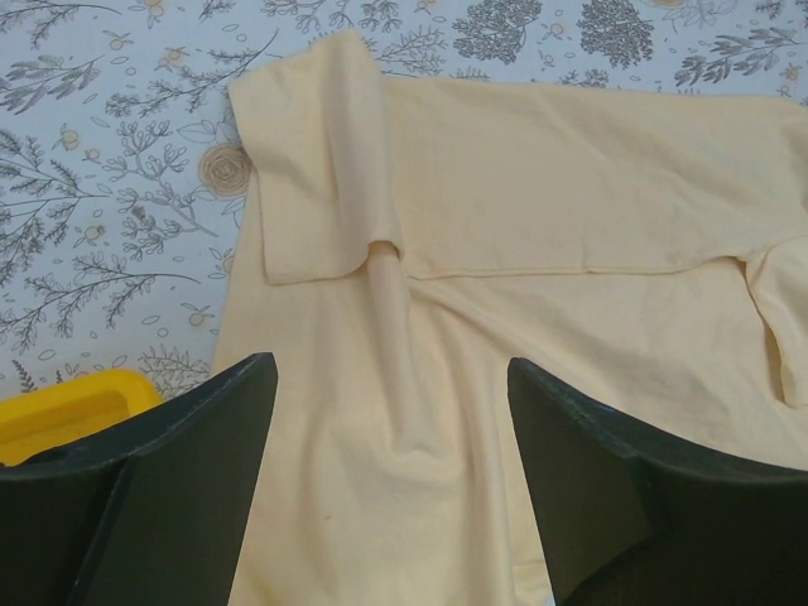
[request] For moving the cream cloth at [442, 230] to the yellow tray at [48, 417], state the direction in the image: up or down.
[reply] Down
[request] Must the yellow tray at [48, 417] go left or right to be in the horizontal centre of the picture?
[reply] Right
[request] Direction to move the cream cloth at [442, 230] so it's aligned with the gripper (right/left, image frame)?
[reply] Left
